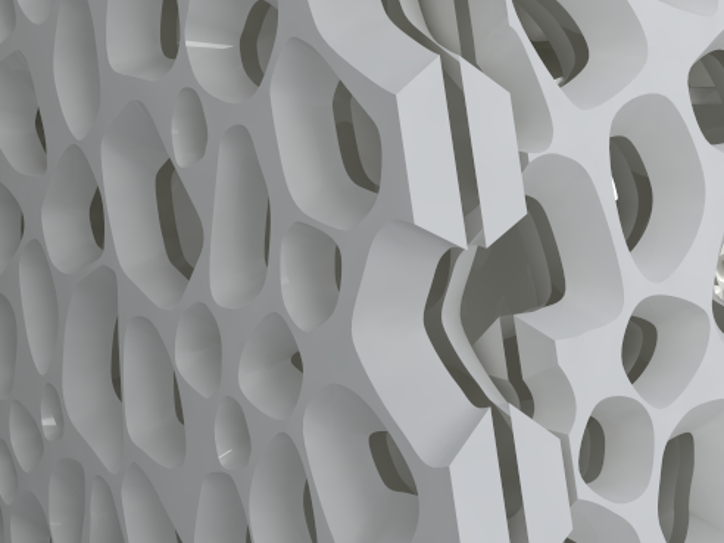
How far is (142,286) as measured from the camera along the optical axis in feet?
4.88

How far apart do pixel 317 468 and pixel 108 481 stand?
1.59 ft

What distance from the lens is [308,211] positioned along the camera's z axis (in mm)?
1181

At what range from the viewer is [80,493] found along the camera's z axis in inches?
70.4

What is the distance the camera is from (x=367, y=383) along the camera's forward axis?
112cm

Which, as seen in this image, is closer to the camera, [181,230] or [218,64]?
[218,64]

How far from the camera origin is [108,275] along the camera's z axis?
159cm

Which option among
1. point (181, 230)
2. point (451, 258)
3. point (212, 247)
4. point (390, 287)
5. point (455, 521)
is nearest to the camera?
point (455, 521)

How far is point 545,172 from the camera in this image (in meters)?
1.15

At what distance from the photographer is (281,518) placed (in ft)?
4.36

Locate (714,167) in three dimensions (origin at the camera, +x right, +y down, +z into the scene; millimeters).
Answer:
(343, -102, 1247)

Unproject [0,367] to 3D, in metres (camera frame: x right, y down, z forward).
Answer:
(-0.53, 0.14, 1.96)

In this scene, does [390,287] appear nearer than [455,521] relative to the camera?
No

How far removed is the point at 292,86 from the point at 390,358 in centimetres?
27

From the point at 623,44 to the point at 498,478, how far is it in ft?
1.44

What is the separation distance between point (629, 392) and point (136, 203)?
66 cm

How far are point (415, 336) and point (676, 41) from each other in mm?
391

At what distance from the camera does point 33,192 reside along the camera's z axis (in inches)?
67.7

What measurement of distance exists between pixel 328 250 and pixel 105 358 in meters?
0.56

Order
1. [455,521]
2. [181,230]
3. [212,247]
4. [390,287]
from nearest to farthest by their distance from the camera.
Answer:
[455,521] → [390,287] → [212,247] → [181,230]

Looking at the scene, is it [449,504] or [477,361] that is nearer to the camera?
[449,504]

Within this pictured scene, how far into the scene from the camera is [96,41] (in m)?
1.51

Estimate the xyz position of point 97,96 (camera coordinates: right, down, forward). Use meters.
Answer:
(-0.32, -0.21, 1.62)
